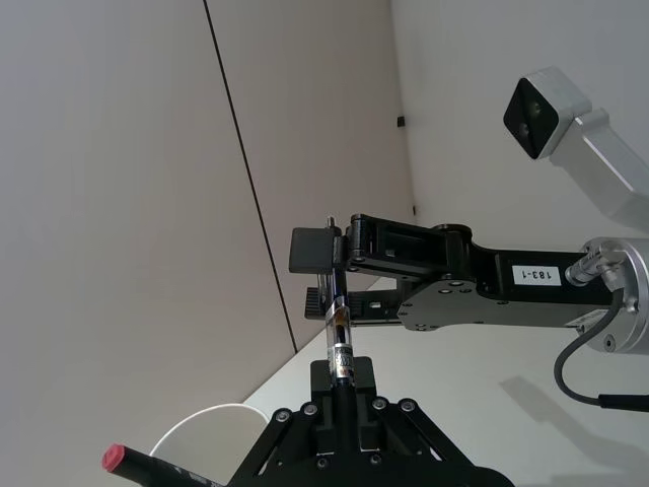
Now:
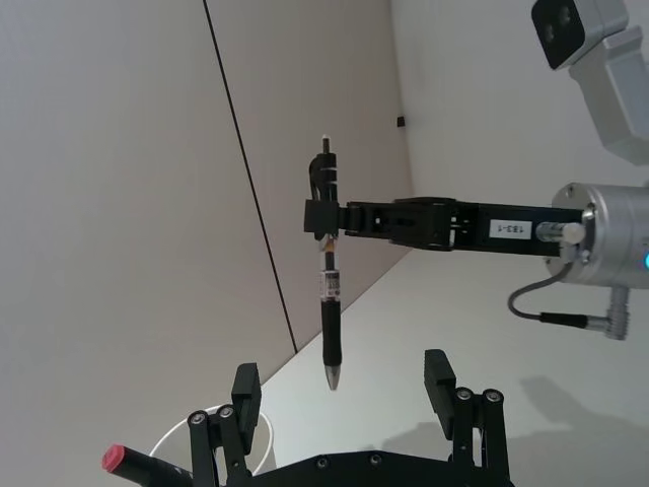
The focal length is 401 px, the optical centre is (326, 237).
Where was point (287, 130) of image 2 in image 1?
[287, 130]
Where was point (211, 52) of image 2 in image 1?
[212, 52]
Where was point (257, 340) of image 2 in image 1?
[256, 340]
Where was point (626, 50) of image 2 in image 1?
moved
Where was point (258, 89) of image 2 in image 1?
[258, 89]
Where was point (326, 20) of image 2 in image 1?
[326, 21]
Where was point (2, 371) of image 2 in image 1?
[2, 371]
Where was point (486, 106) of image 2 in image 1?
[486, 107]
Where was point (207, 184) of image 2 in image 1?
[207, 184]
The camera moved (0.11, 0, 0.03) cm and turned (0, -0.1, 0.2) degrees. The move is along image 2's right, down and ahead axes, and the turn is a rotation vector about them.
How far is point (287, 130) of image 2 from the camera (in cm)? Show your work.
Same point in image 1: (287, 130)
Lens distortion: small
Corrected for the turn = (287, 130) rotated by (0, 0.1, -0.2) degrees = (287, 130)
Disparity in x = 287 - 287 = 0 px, too small to triangulate
Estimated depth ≈ 52.1 cm
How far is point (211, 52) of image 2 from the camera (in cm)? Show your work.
Same point in image 1: (212, 52)
Lens distortion: small
Corrected for the turn = (212, 52) rotated by (0, 0.1, -0.2) degrees = (212, 52)
Disparity in x = 212 - 211 = 1 px, too small to triangulate
Estimated depth ≈ 42.3 cm
